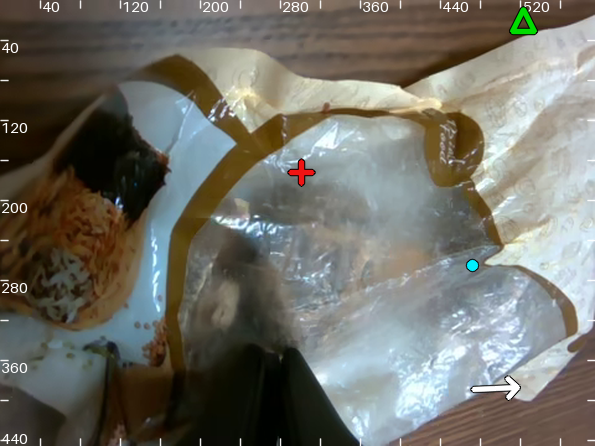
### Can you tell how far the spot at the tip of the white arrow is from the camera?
18.9 cm

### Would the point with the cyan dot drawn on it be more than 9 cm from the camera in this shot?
yes

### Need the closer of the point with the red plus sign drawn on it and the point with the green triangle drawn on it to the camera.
the point with the red plus sign drawn on it

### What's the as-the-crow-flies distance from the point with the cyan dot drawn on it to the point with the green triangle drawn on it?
8.8 cm

